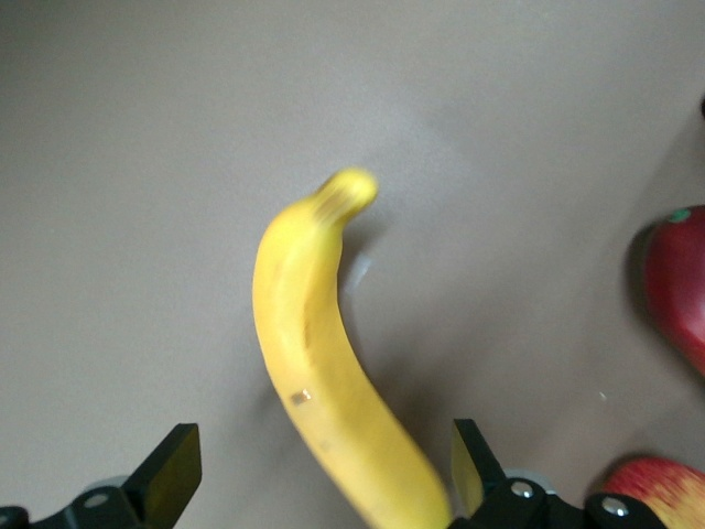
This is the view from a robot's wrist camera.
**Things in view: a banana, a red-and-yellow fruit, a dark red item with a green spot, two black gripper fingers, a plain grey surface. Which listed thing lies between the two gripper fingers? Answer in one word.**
Banana

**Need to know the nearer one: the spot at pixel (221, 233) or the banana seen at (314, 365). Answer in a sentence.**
Measured from the camera, the closer of the spot at pixel (221, 233) and the banana seen at (314, 365) is the banana seen at (314, 365).

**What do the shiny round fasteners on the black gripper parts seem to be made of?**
They seem to be made of metal.

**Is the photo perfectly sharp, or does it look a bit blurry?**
It looks a bit blurry, with soft edges on the objects.

